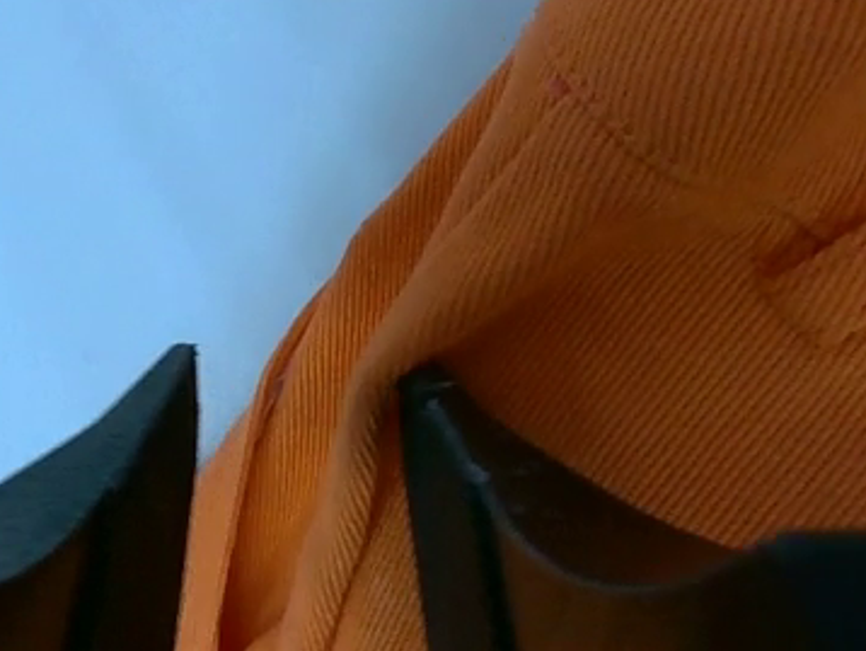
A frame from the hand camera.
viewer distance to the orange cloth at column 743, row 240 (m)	0.119
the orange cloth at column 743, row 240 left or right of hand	right
